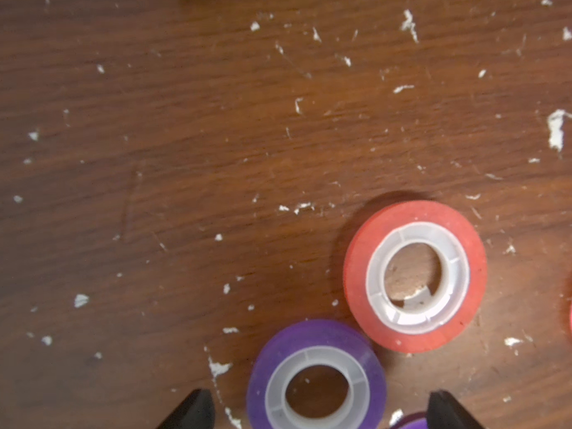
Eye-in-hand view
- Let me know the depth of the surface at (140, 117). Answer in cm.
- Estimated at 10.2 cm.
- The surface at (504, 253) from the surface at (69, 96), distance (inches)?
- About 6.5 in.
